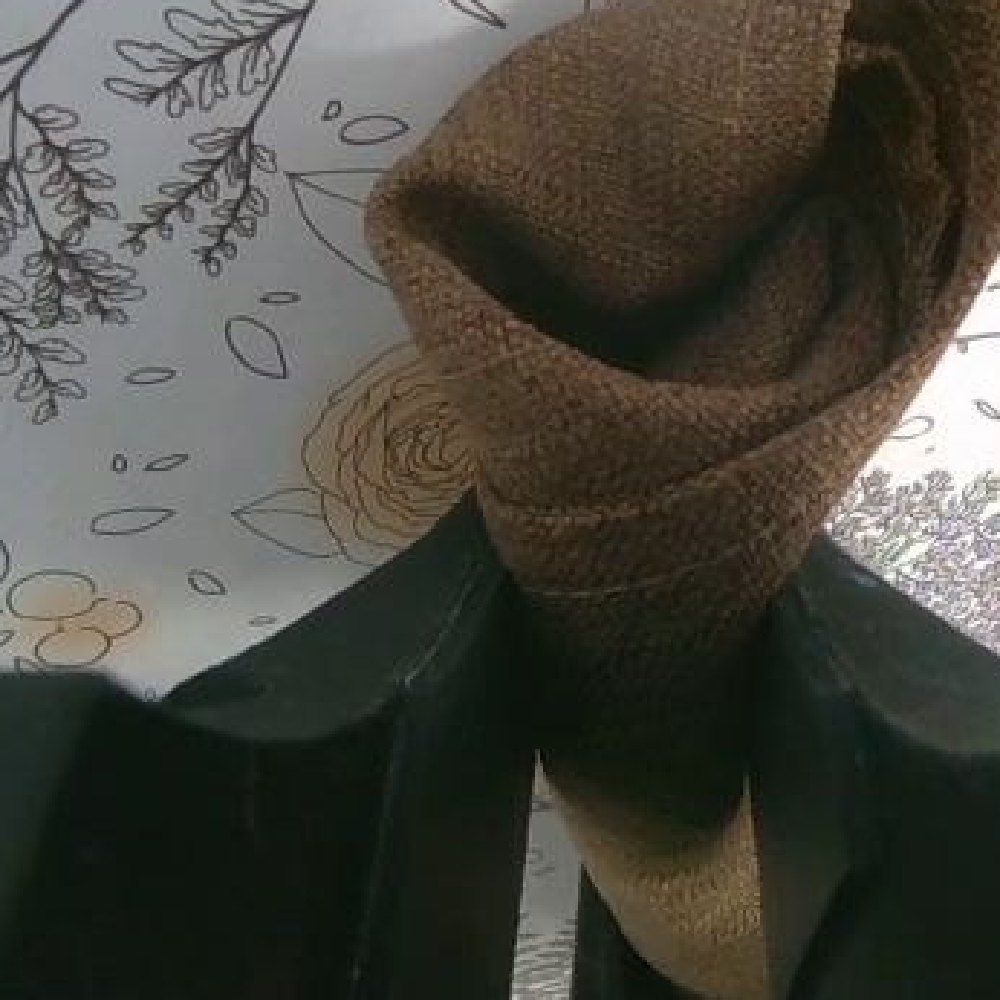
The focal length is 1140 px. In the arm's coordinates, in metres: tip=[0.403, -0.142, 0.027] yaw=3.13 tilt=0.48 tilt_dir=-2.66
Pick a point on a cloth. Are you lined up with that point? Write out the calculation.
Cloth: at (692, 244)
Going straight down, the gripper lands at: (612, 440)
Offset right in the picture ≈ -0.004 m
Offset up in the picture ≈ 0.050 m
Picture right, in the arm's axes = (cos(yaw), sin(yaw)) = (cos(3.13), sin(3.13)) = (-1.000, 0.012)
Picture up, in the arm's axes = (-sin(yaw), cos(yaw)) = (-0.012, -1.000)
Move = offset right · picture right + offset up · picture up = -0.004 · (-1.000, 0.012) + 0.050 · (-0.012, -1.000) = (0.003, -0.050) m
Goal = tip + move = (0.403, -0.142) + (0.003, -0.050) = (0.406, -0.192) m
Distance to move = √(0.003² + (-0.050)²) = 0.050 m
Lined up (within 0.02 m)? 0.050 ≥ 0.02, so no
